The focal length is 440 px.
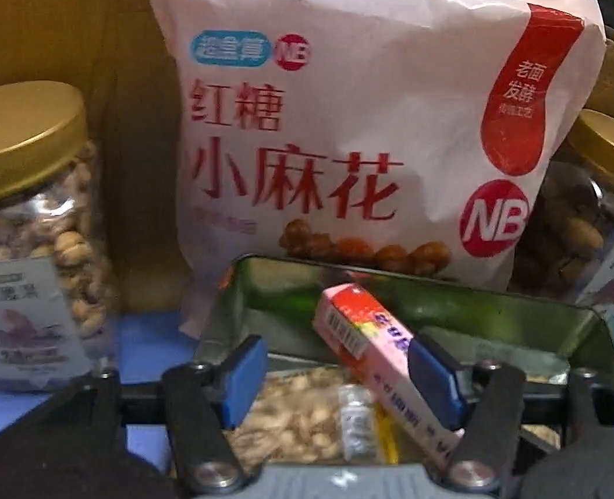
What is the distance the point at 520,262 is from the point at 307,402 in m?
0.195

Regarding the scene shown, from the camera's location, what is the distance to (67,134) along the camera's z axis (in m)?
0.165

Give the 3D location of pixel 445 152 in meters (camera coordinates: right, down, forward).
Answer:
(0.064, -0.045, 0.191)

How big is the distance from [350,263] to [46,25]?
0.683 feet

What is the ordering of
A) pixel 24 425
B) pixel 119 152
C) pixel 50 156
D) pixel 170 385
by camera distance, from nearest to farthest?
1. pixel 24 425
2. pixel 170 385
3. pixel 50 156
4. pixel 119 152

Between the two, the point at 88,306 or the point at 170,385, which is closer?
the point at 170,385

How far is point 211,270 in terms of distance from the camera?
0.239 metres

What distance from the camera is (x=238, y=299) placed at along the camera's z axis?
0.206m

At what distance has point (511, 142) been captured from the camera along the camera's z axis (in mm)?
198

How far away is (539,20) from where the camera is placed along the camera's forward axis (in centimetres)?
17.0

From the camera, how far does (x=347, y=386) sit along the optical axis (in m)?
0.187

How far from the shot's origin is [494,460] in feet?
0.191

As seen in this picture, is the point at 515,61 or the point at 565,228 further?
the point at 565,228

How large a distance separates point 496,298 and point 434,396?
0.402ft

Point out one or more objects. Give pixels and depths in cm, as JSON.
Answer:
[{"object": "long pink candy box", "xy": [379, 356], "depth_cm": 17.8}, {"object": "pink-white snack bag", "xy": [368, 123], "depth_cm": 17.9}]

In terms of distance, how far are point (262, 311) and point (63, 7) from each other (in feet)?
0.647

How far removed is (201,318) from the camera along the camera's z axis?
0.269 m

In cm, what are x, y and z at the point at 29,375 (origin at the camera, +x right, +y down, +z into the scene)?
(-16.0, 7.1, 20.4)
